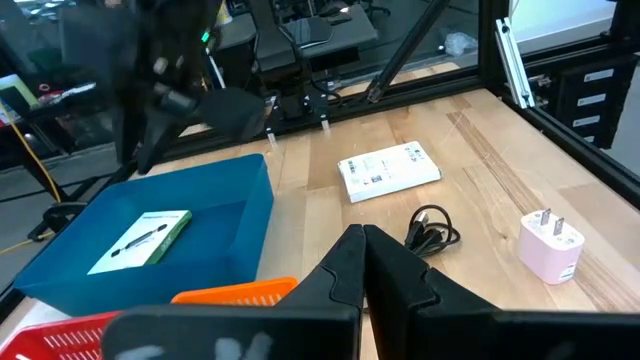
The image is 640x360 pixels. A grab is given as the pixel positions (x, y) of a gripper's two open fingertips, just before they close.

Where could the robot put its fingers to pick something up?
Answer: [[397, 234], [463, 232]]

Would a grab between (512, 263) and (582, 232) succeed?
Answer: Yes

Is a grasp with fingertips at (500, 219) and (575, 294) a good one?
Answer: Yes

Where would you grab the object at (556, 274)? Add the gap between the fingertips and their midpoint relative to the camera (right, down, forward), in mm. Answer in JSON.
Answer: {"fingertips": [[500, 237], [599, 270]], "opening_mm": 70, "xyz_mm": [183, 57, 264]}

